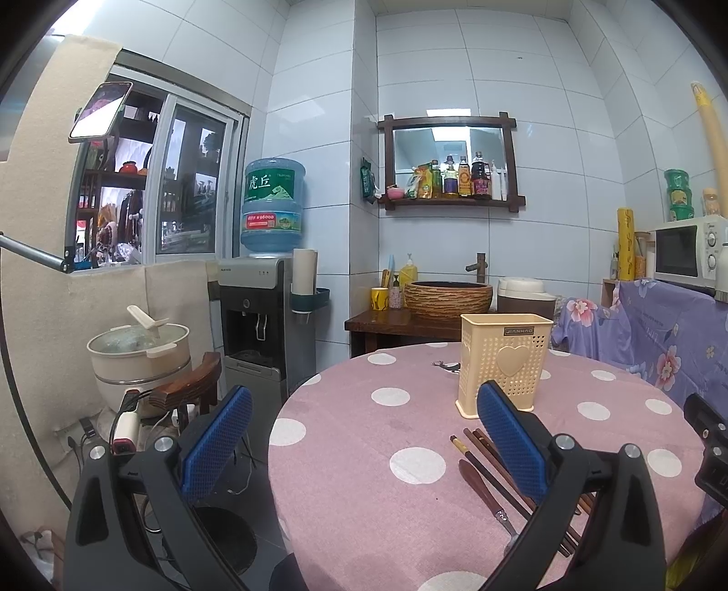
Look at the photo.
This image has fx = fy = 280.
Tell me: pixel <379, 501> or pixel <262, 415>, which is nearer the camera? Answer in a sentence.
Pixel <379, 501> is the nearer one.

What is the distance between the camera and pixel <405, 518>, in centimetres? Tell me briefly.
Approximately 21.0 cm.

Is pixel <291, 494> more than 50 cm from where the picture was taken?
No.

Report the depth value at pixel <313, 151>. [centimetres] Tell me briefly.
Estimated at 113.7 cm.

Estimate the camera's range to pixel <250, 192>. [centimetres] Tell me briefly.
Depth: 98.5 cm.

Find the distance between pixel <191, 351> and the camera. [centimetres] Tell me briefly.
Roughly 94.1 cm.

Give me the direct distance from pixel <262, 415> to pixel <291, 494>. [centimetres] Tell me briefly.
About 93.5 cm, straight-line.

